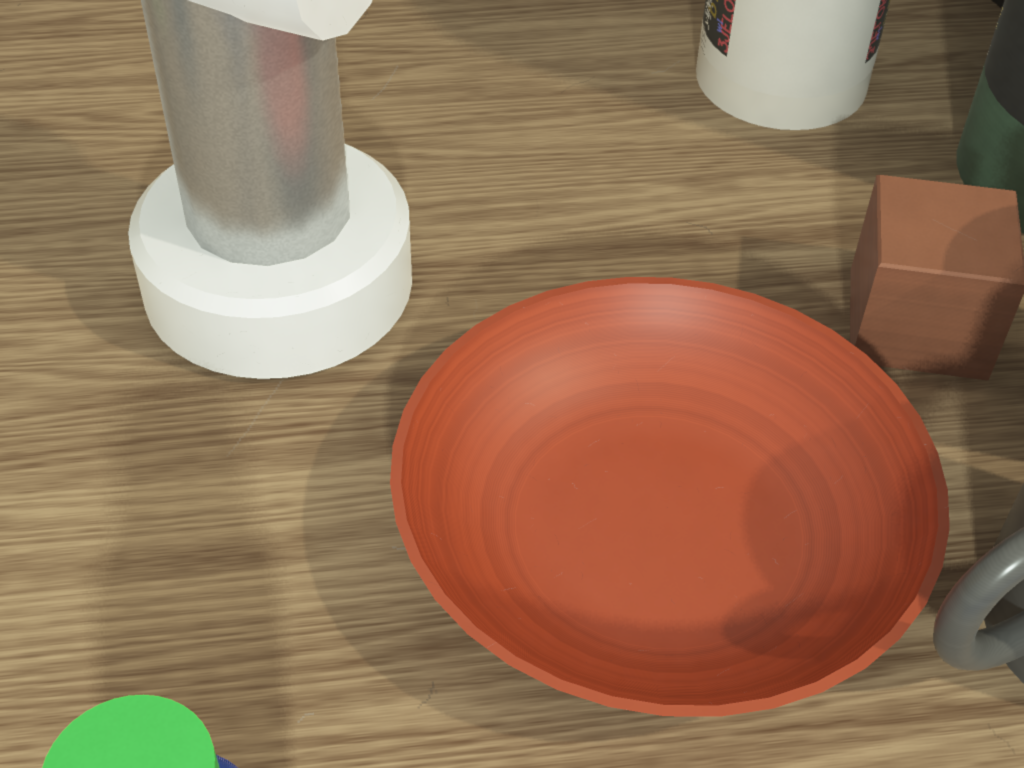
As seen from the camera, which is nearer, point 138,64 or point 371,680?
point 371,680

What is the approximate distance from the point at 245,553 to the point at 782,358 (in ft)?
0.563

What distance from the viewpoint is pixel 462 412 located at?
411mm

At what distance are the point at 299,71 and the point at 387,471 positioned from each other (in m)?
0.120

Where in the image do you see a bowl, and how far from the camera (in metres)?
[669,496], 0.410 metres

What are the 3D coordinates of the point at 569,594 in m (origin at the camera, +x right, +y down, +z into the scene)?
(0.016, 0.059, 0.386)

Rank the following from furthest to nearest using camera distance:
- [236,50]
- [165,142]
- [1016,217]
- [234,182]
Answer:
[165,142], [1016,217], [234,182], [236,50]

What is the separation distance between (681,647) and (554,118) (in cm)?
24.0

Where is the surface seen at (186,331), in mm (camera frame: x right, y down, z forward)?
(-101, -16, 432)

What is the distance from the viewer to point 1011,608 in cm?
37.0

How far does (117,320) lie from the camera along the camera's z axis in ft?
1.509

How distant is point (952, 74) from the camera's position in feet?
1.848

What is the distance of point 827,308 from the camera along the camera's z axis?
1.544 ft

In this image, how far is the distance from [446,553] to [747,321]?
0.407ft

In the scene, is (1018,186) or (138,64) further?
(138,64)

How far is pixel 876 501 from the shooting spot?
15.58 inches

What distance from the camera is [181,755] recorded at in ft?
0.801

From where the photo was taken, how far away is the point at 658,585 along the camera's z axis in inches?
15.31
